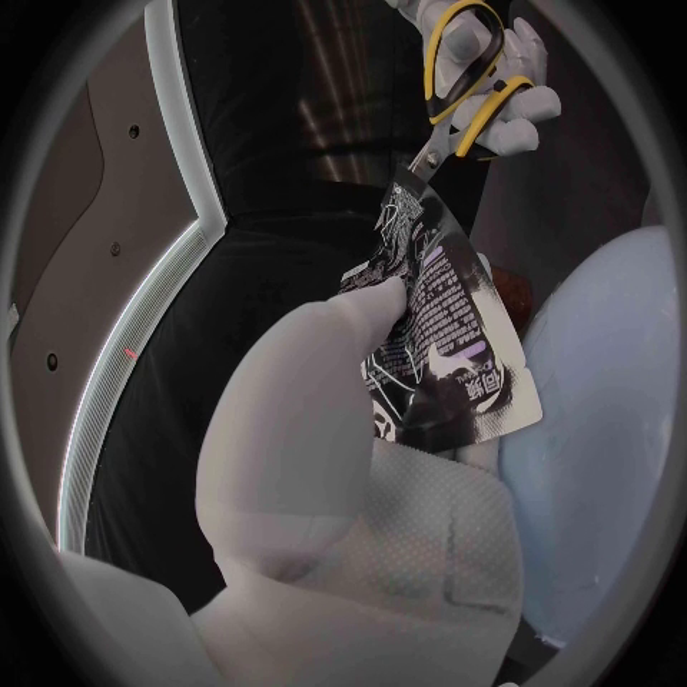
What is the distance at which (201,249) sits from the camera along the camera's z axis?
3.581 ft

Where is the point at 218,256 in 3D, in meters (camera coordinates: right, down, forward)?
(-0.863, -0.474, 1.113)

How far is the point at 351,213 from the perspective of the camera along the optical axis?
3.561 ft

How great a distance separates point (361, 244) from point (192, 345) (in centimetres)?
98.3

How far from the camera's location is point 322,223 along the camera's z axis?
1110 mm

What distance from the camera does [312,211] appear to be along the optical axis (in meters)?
1.111

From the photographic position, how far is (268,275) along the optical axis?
963 millimetres

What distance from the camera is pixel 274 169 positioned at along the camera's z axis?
0.932 m

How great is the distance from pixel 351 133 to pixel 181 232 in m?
1.123

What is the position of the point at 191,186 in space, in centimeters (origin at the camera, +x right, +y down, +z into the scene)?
(-97.1, -79.4, 84.7)

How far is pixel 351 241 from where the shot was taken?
1.036m

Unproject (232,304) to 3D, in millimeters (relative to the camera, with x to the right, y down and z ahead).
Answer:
(-575, -163, 892)

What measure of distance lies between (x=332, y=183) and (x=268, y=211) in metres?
0.482

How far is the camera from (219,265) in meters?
1.065

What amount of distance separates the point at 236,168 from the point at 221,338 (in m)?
0.879

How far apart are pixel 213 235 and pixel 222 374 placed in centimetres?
96.5

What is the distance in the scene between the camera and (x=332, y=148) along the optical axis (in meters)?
0.822

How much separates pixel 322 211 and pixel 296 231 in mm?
188
